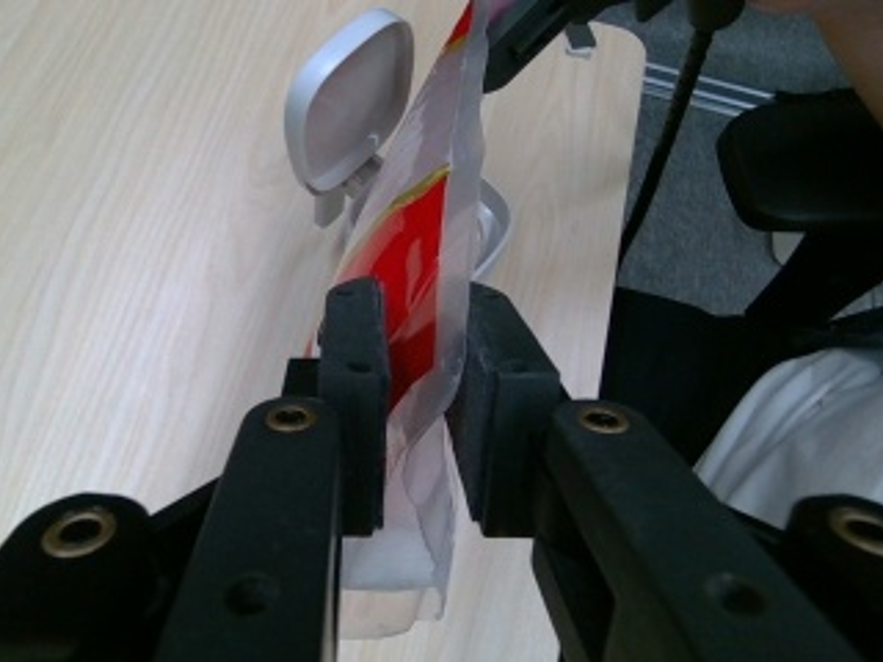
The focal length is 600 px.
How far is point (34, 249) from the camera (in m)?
0.401
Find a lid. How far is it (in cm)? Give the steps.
Pixel: (349, 86)
Opposite edges: (290, 157), (409, 38)
Size in the image = √((409 − 290)² + (157 − 38)²) = 168 px
Actual size ≈ 7.8 cm
Distance = focal length × actual size / size in the image = 600 × 7.8 / 168 = 27.9 cm
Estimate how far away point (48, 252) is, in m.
0.400
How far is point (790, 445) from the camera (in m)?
0.382
